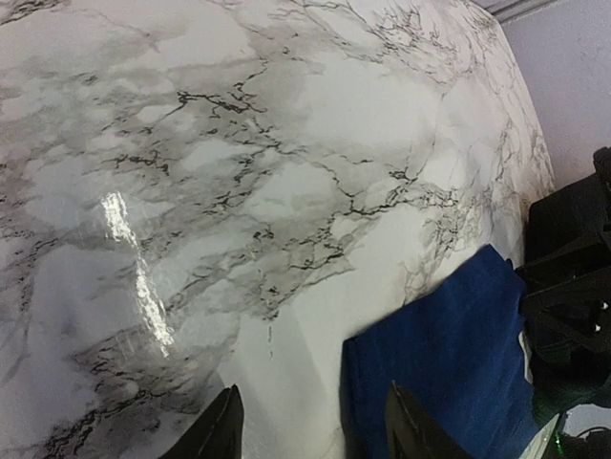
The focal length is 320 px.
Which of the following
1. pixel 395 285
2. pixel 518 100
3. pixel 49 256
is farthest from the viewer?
pixel 518 100

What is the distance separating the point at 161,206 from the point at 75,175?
32 millimetres

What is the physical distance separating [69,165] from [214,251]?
2.31 inches

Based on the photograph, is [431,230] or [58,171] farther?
[431,230]

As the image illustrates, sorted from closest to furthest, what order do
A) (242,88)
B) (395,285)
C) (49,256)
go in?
(49,256) → (242,88) → (395,285)

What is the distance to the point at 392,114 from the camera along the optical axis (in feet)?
0.570

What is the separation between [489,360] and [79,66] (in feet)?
0.820

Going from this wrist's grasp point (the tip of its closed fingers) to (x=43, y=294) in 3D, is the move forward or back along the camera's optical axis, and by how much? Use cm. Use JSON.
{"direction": "back", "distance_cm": 1.9}

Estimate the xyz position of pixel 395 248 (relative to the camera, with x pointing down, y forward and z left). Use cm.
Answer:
(0.6, 16.2, -4.3)

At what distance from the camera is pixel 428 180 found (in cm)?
18.6

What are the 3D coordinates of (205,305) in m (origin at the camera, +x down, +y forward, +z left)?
(0.024, 0.105, 0.036)

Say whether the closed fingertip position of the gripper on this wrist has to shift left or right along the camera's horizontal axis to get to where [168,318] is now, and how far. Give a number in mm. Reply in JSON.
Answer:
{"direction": "left", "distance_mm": 48}

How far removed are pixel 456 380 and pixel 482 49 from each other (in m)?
0.352

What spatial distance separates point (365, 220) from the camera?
151mm

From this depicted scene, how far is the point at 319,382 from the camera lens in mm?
128

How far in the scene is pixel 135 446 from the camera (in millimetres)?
82

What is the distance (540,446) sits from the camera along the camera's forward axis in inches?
13.47

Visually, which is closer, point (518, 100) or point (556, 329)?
point (556, 329)

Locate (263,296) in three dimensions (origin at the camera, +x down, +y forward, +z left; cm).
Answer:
(2.3, 11.7, 1.8)

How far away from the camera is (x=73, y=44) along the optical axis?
0.081 m

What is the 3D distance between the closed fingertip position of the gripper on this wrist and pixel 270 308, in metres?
0.040

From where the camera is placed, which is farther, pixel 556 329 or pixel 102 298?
pixel 556 329

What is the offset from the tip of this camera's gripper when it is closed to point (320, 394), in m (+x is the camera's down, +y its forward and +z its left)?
(0.015, 0.034, -0.003)

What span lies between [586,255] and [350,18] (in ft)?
0.787

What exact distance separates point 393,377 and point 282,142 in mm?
117

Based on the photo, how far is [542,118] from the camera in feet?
1.362

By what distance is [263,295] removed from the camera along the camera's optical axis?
0.386 feet
